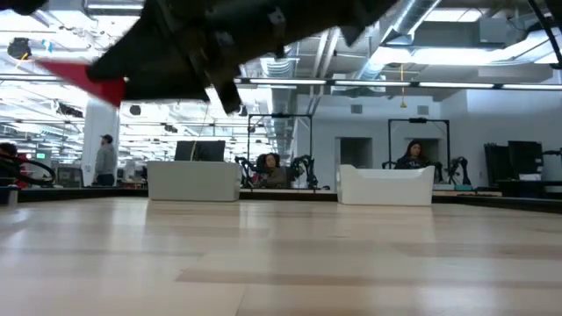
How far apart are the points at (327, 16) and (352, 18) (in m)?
0.021
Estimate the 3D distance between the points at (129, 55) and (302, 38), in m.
0.133
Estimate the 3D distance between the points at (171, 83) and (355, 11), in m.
0.160
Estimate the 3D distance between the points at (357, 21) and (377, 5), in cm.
4.3
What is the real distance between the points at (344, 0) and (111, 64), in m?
0.180
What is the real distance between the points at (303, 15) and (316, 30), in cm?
2.2
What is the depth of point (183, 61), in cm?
19.7
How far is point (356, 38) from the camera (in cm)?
24.3
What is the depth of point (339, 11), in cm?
22.8
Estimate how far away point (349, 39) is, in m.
0.251
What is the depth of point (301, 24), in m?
0.223
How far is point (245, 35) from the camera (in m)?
0.212
